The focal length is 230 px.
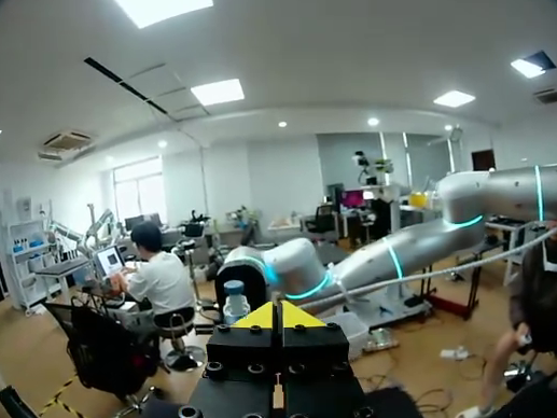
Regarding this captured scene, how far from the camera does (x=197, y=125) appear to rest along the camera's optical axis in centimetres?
343.0

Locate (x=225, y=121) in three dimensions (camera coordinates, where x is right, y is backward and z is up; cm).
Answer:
(-85.3, -347.4, 143.7)

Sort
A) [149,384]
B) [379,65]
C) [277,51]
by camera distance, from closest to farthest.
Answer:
[149,384] → [277,51] → [379,65]

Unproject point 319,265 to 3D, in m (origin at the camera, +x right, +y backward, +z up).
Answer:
(0.084, -0.454, -0.115)

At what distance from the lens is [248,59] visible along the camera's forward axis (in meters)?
1.92

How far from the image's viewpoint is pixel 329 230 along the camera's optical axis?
455.0 cm

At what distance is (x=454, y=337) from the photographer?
4.068 feet

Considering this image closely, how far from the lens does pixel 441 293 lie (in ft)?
6.63

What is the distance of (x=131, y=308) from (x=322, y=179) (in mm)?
4482

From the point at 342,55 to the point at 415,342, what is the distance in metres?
2.76

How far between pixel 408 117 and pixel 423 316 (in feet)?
12.29

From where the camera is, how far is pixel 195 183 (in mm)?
4889

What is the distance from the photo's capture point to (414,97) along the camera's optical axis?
2.93 metres

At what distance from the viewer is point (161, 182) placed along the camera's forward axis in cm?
504.0

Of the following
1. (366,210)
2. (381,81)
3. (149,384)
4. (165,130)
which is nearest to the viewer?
(149,384)

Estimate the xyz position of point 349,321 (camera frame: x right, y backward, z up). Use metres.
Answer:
(0.549, -1.547, -0.859)

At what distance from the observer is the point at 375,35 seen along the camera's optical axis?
4.917ft

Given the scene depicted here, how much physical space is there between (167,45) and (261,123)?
99.69 inches

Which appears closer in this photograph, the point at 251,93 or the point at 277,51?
the point at 277,51

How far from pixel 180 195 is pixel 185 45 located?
387.0cm

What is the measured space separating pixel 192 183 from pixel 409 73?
4.65 metres

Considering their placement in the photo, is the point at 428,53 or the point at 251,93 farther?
the point at 251,93

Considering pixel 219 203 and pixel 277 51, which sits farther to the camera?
pixel 219 203
